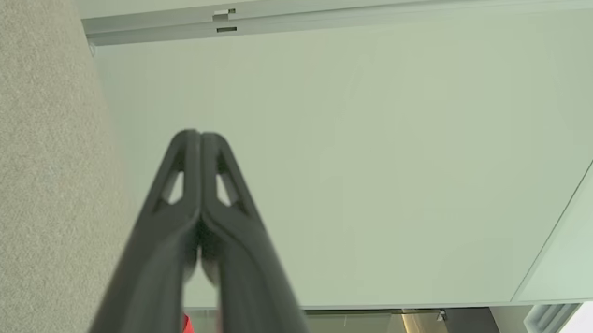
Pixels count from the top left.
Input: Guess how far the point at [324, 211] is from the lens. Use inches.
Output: 42.4 in
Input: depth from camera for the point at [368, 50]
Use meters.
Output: 0.794 m
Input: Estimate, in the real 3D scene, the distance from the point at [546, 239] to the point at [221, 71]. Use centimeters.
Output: 86.0 cm
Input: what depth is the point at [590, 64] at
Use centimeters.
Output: 87.3 cm
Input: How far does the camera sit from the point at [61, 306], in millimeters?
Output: 282 mm
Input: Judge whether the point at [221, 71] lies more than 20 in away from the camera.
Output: Yes
